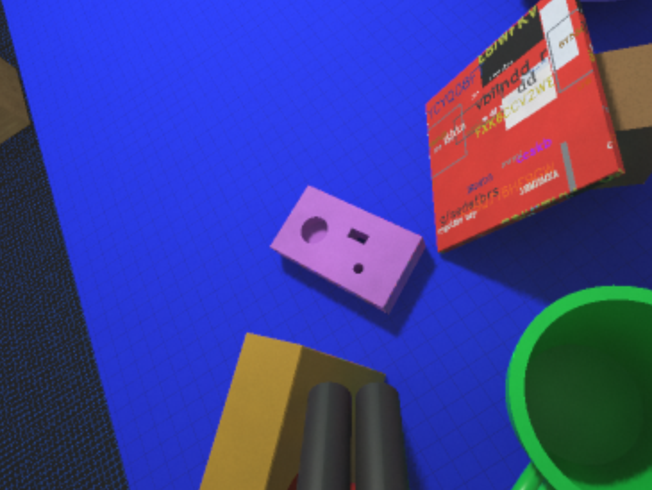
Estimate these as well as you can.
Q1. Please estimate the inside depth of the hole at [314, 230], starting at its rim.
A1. 0.9 cm.

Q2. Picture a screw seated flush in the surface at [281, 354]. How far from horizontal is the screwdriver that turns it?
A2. 90°.

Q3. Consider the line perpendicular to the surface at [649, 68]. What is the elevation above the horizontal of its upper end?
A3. 90°.

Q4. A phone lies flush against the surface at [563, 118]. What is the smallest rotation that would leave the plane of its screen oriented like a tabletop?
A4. 46°.

